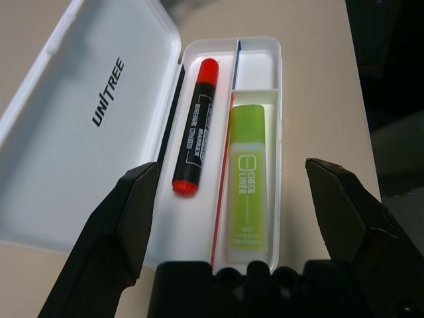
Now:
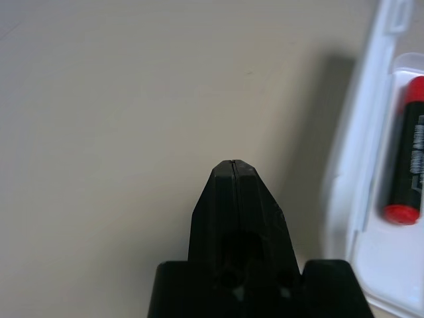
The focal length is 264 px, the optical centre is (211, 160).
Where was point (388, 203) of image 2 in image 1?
[173, 179]
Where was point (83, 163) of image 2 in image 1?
out of view
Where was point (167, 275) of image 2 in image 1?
on the gripper
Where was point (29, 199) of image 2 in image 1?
out of view
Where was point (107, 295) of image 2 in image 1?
out of view
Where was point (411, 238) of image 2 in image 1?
[190, 205]
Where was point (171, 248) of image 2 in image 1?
out of view
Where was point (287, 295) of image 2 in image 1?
on the gripper
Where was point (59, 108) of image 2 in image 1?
out of view
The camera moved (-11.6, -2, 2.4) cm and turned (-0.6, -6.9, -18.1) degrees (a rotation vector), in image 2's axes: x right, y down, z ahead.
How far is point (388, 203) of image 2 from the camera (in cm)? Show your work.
Match in image 1: (173, 179)
Lens distortion: small
With the camera's turn undone = (173, 179) rotated by (0.6, 6.9, 18.1) degrees = (201, 168)
Shift in x = 201 - 388 = -187 px
Pixels from centre = 201 - 211 = -10 px
Depth = (focal length * move right - pixels from centre * move ahead) / shift = (264 * (-11.6) - (-10) * 2.4) / (-187) = (-3062.4 - (-24)) / (-187) = -3038.4 / (-187) = 16.2 cm
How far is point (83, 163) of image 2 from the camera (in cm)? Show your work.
Match in image 1: out of view, so can't triangulate
Estimated depth: about 19.9 cm
